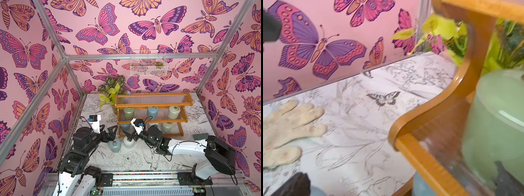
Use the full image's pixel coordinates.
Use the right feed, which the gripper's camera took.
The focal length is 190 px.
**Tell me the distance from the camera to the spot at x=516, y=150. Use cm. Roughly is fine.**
roughly 14 cm

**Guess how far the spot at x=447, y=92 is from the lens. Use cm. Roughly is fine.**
roughly 24 cm

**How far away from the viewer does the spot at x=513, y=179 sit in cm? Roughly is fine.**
roughly 9 cm

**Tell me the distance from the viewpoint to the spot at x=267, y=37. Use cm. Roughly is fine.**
roughly 15 cm

